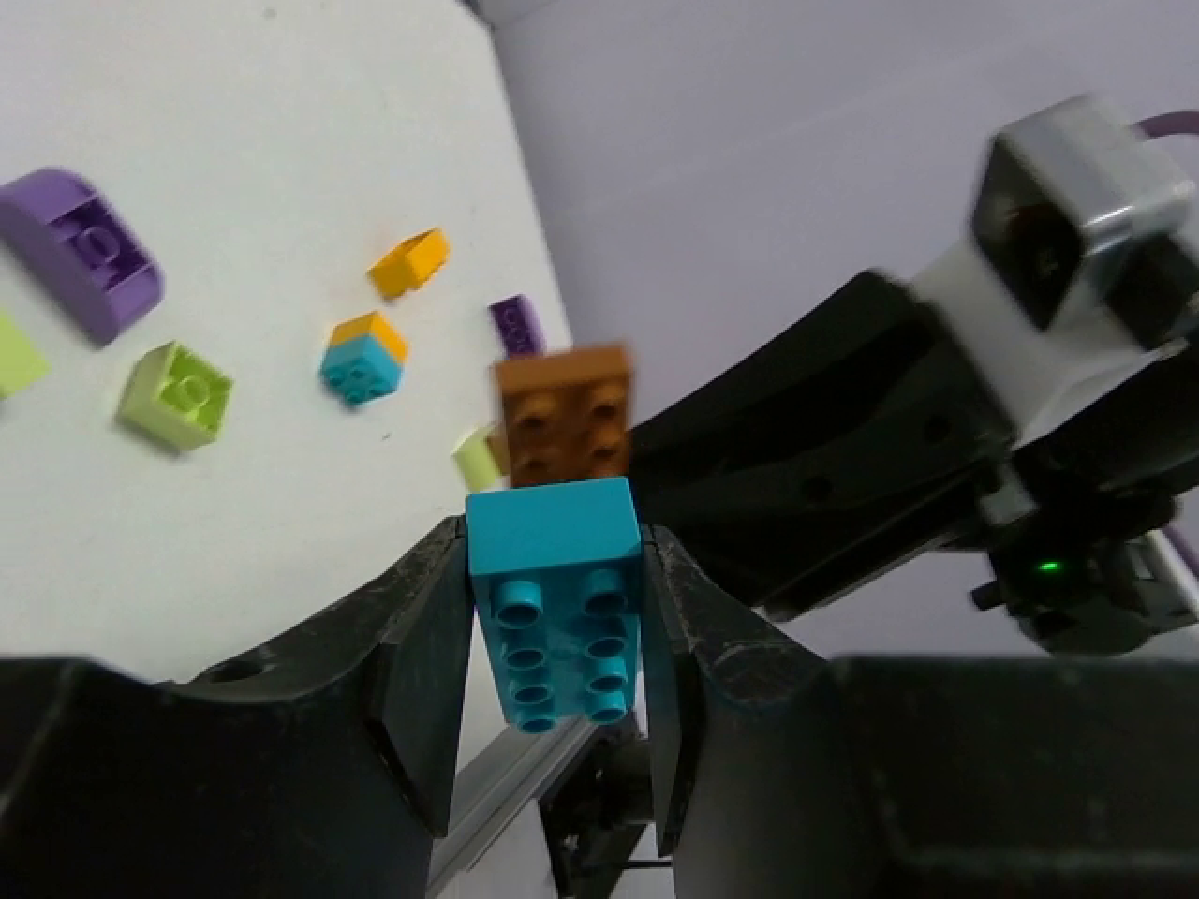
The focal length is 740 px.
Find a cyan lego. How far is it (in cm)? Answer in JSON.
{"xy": [551, 551], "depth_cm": 13.4}
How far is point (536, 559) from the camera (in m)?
0.13
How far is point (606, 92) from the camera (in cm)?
84.2
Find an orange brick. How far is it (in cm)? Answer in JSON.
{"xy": [564, 401], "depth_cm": 16.9}
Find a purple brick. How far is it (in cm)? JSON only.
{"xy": [60, 225], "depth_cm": 27.3}
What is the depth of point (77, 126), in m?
0.31
